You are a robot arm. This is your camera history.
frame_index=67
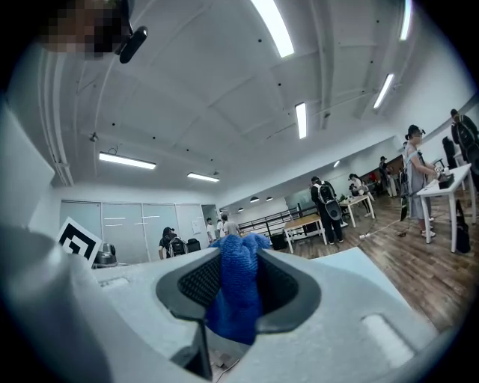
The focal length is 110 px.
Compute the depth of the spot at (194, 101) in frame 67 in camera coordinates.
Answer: 1.91 metres.
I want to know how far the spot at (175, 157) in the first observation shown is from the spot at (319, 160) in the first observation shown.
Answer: 4.84 metres.
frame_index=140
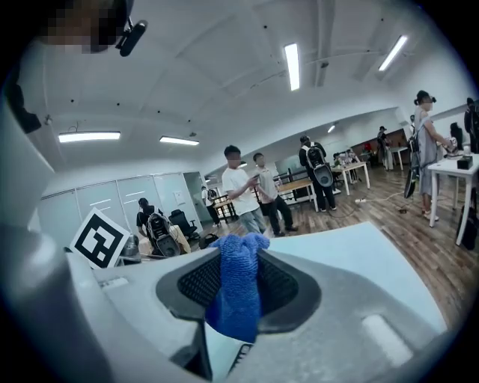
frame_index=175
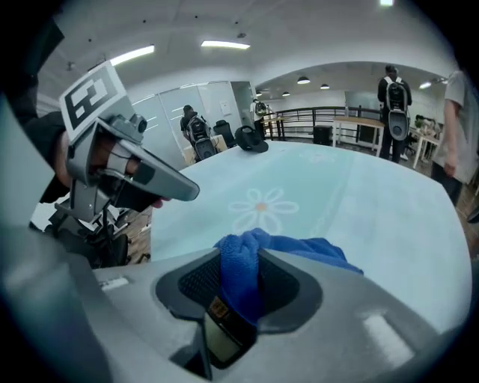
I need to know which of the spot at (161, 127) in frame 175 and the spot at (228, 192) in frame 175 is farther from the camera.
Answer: The spot at (161, 127) in frame 175.
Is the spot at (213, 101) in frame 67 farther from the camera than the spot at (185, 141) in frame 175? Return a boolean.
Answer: False
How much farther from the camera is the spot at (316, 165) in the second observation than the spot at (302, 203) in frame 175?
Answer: 1.78 metres.
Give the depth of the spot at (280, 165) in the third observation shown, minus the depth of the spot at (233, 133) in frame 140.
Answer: -3.53 metres.
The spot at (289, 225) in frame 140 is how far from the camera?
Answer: 2.09 metres.
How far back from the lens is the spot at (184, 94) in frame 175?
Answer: 2.33 metres.
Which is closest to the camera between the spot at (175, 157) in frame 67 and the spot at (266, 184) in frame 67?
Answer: The spot at (175, 157) in frame 67.
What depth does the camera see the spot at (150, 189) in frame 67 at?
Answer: 3.01 metres.
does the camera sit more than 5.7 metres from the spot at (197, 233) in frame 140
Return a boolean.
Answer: False
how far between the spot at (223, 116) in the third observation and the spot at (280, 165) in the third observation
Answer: 3.72 metres.
